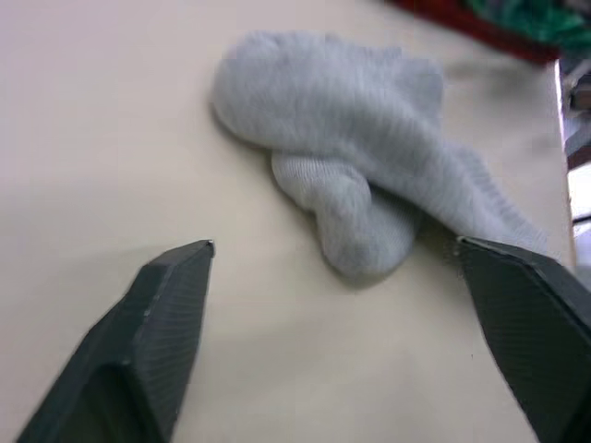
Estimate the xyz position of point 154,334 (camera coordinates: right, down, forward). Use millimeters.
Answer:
(-24, 20, 62)

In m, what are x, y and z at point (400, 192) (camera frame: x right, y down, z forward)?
(0.044, -0.012, 0.151)

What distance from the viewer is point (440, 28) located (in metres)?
0.321

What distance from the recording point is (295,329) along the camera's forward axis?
0.121m

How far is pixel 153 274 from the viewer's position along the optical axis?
0.230 feet

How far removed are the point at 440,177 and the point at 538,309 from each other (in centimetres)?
8.8

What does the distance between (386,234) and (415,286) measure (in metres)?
0.023

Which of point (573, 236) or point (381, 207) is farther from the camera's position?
point (573, 236)

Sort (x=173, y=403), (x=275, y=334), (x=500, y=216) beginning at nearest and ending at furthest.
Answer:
1. (x=173, y=403)
2. (x=275, y=334)
3. (x=500, y=216)

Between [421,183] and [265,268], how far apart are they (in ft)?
0.239

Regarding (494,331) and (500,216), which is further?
(500,216)

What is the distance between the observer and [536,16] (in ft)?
1.049

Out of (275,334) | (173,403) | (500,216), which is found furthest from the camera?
(500,216)

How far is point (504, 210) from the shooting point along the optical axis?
0.173m

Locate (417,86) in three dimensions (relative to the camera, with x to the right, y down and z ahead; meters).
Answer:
(0.064, -0.070, 0.189)

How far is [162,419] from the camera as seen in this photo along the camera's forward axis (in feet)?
0.205

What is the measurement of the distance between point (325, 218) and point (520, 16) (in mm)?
320

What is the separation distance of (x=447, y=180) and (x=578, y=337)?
9.7 cm

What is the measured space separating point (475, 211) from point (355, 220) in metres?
0.053

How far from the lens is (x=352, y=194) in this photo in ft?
0.455

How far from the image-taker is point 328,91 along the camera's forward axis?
143 mm

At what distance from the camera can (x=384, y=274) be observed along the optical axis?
0.145 meters

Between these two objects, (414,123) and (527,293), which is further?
(414,123)
